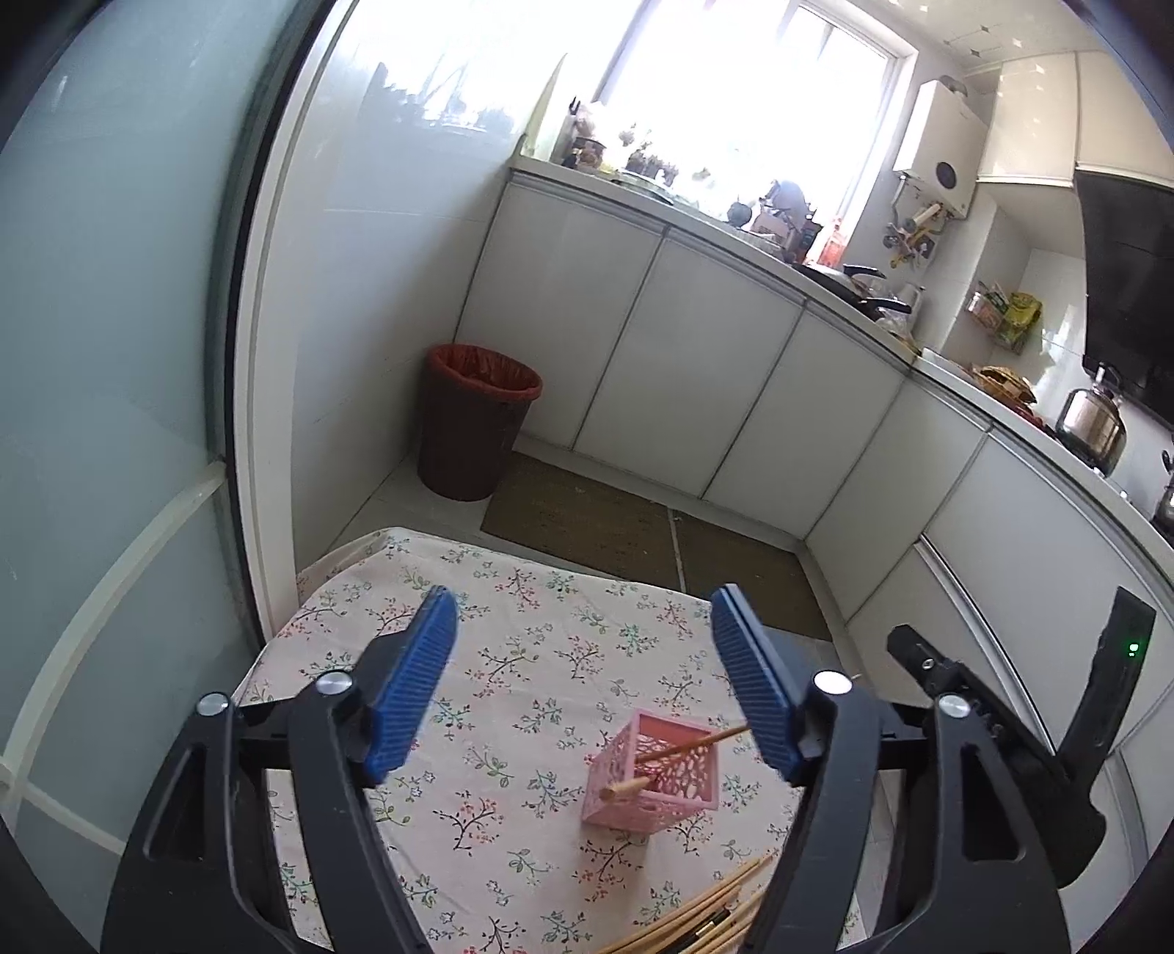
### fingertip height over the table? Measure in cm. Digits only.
29.4

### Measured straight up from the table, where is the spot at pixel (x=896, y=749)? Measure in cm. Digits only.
33.4

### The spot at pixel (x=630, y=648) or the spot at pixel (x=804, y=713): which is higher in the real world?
spot at pixel (x=804, y=713)

